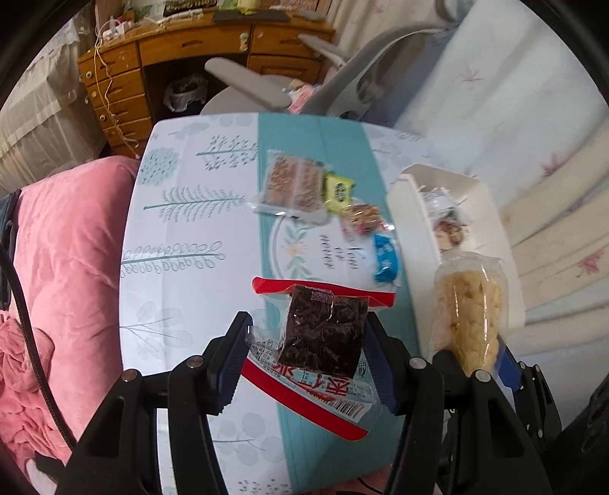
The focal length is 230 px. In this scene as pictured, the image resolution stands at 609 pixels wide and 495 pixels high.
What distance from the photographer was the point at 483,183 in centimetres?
38.0

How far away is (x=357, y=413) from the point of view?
0.10 metres

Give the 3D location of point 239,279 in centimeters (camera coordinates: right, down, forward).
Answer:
(-8.4, 2.7, 29.8)

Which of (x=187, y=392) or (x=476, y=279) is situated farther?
(x=476, y=279)

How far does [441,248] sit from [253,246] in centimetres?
31.6

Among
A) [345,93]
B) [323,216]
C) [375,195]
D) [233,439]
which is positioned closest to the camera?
[233,439]

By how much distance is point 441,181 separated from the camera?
0.38 meters

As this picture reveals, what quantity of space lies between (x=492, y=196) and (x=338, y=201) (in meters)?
0.35

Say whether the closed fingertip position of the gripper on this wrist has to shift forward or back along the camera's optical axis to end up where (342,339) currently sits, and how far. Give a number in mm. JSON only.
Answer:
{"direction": "back", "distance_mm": 26}

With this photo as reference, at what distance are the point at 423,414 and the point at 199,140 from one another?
1.508 ft

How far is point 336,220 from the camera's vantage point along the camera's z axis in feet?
1.19

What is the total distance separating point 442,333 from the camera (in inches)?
5.03

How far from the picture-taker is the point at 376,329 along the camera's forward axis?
0.314 feet

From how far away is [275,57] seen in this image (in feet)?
2.47

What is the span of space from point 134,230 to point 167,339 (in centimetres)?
16.7

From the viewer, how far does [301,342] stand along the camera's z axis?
0.341ft

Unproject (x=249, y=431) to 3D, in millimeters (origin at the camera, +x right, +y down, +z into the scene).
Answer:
(-69, 220, 233)

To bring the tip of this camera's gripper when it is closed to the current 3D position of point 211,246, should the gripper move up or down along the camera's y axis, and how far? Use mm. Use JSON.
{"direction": "up", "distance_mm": 51}

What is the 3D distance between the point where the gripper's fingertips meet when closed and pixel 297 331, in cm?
2.5

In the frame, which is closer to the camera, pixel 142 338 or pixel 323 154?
pixel 142 338

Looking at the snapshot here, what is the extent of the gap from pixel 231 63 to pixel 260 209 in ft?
1.31

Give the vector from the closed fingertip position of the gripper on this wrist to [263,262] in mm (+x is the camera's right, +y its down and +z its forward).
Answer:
(-53, -29, 182)

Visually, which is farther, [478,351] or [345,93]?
[345,93]

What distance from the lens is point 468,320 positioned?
117 millimetres

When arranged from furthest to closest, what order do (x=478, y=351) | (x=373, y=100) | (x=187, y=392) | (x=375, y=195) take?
1. (x=373, y=100)
2. (x=375, y=195)
3. (x=478, y=351)
4. (x=187, y=392)

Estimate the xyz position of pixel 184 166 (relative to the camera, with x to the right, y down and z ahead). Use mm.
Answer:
(-199, -153, 334)

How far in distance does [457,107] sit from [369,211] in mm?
391
